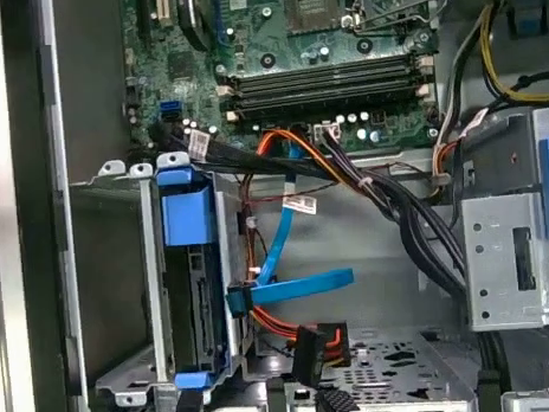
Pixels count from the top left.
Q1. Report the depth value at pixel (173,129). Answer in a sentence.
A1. Pixel (173,129) has a depth from the camera of 38.2 cm.

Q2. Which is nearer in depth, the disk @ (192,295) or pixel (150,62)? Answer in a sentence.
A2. Checking the disk @ (192,295) against pixel (150,62), the one with less depth is the disk @ (192,295).

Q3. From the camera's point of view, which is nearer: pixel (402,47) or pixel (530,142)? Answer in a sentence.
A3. For pixel (402,47) versus pixel (530,142), closer to the camera is pixel (530,142).

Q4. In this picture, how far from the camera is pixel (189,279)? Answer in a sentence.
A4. Relative to the camera, pixel (189,279) sits at a depth of 24.3 cm.

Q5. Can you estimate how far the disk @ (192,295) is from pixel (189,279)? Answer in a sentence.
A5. The distance separating pixel (189,279) and the disk @ (192,295) is roughly 0.8 cm.

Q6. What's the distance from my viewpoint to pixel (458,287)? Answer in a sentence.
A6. Pixel (458,287) is at a depth of 25.5 cm.

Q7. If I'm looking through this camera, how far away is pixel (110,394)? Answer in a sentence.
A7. The camera is separated from pixel (110,394) by 23.6 cm.

